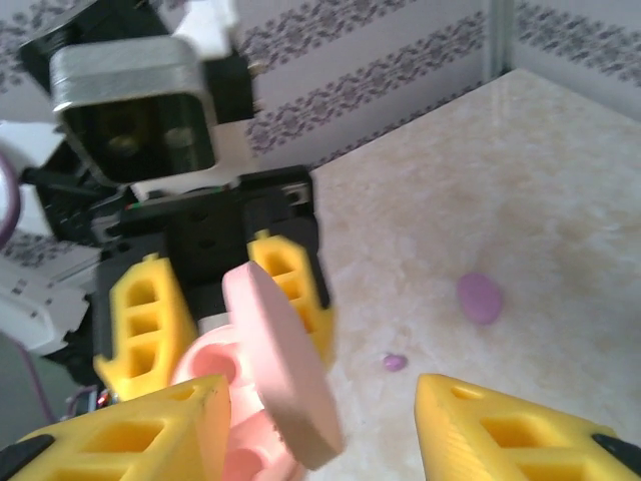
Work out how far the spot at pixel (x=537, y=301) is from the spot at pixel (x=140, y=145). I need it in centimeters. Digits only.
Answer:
43.8
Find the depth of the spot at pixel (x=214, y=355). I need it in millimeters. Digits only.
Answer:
122
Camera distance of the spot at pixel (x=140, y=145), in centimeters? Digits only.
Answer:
12.6
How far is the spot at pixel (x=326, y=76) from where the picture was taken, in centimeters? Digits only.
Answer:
68.9
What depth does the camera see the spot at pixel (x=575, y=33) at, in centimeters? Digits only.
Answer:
60.3
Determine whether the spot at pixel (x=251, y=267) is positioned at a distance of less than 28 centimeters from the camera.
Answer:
yes
